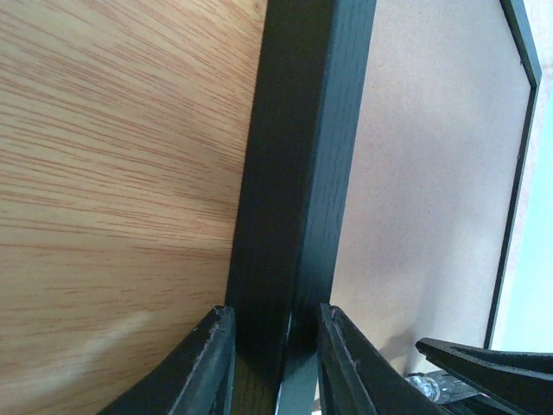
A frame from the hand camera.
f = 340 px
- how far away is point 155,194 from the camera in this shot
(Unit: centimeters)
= 8.0
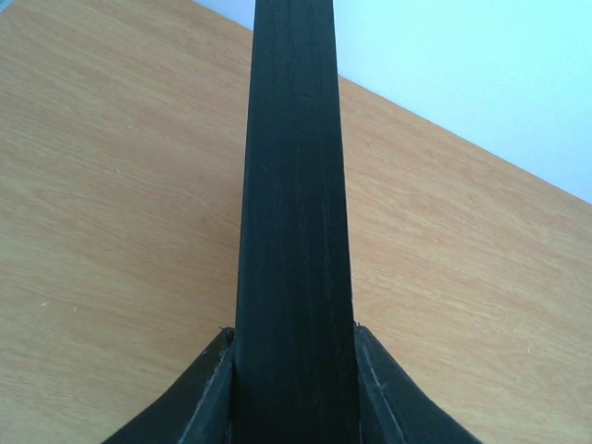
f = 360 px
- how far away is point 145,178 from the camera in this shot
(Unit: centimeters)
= 40.9
